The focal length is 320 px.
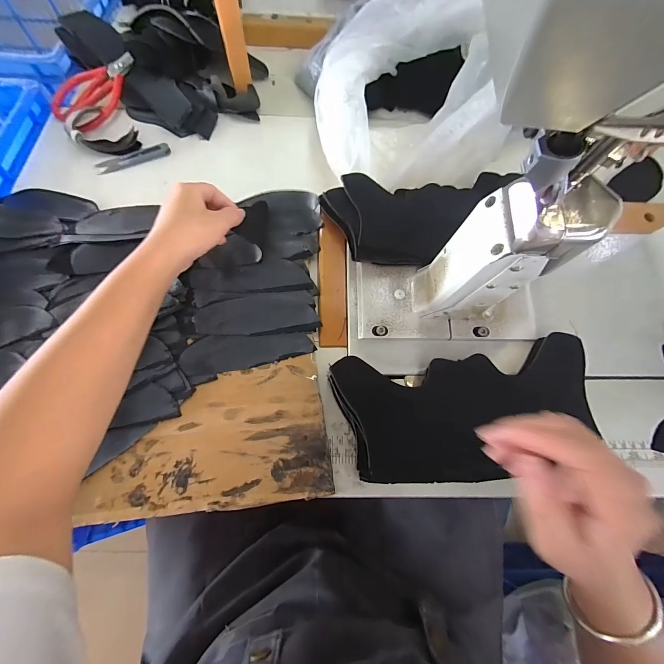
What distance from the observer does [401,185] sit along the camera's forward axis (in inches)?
15.81

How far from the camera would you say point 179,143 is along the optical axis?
478mm

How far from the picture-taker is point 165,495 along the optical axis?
29.7 cm

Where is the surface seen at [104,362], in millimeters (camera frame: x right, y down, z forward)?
(-172, 23, 245)

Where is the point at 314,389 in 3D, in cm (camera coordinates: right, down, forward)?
(-1.8, 6.0, 34.0)

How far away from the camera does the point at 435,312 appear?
1.123ft

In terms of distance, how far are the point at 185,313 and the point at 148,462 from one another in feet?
0.508

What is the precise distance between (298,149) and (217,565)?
59.1 cm

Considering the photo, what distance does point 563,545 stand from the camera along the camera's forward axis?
179 mm

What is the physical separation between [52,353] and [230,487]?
18.0cm

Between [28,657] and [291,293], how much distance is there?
1.029 ft

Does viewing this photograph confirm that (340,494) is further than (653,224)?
No

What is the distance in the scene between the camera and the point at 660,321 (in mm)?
375

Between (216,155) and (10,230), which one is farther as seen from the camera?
(216,155)

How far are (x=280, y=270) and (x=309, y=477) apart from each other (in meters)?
0.231

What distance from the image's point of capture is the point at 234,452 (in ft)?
1.019

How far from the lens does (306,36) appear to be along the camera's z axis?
0.575 meters

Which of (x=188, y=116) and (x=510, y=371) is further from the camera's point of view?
(x=188, y=116)

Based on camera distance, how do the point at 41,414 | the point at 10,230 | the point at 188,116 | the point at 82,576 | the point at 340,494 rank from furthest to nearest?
the point at 82,576 → the point at 188,116 → the point at 10,230 → the point at 340,494 → the point at 41,414

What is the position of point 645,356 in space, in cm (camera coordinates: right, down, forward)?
(37.4, 3.0, 38.6)

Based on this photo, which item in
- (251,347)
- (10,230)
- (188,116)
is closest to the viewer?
(251,347)

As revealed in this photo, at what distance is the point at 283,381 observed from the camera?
340 millimetres

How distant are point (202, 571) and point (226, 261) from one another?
0.397 metres
